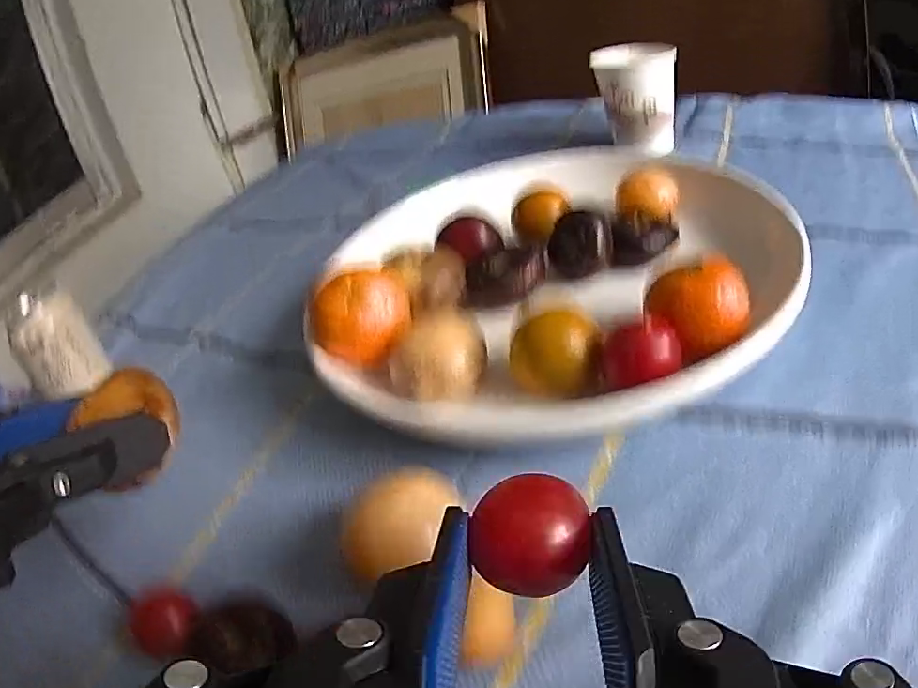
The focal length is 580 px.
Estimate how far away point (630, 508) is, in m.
0.203
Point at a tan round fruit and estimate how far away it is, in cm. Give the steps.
Pixel: (441, 355)
Endpoints: (388, 358), (486, 352)
Apparent size = √((486 - 388)² + (358 - 352)²) = 98 px
Actual size ≈ 4.2 cm
Distance = focal length · actual size / apparent size = 580 · 4.2 / 98 = 24.9 cm
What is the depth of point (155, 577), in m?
0.212
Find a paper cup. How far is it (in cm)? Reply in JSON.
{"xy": [634, 75], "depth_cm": 41.3}
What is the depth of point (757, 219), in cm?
29.1
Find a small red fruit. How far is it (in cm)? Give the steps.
Pixel: (529, 525)
Endpoints: (529, 474), (529, 596)
Apparent size = 596 - 474 = 122 px
Actual size ≈ 2.6 cm
Distance = focal length · actual size / apparent size = 580 · 2.6 / 122 = 12.4 cm
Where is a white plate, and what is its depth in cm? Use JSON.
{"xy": [733, 215], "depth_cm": 30.7}
